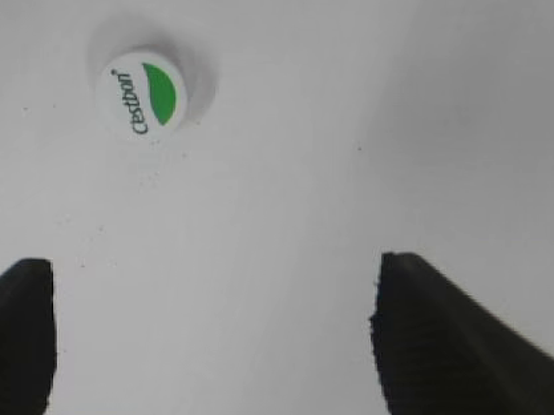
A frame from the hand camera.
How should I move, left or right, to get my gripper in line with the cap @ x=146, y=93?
left
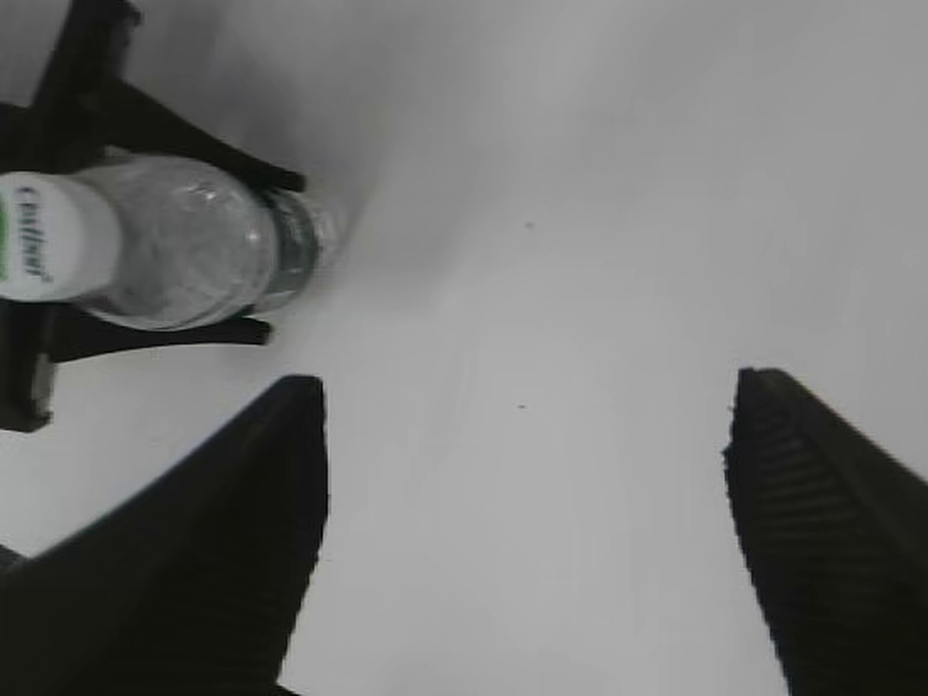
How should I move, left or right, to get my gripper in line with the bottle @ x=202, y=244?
left
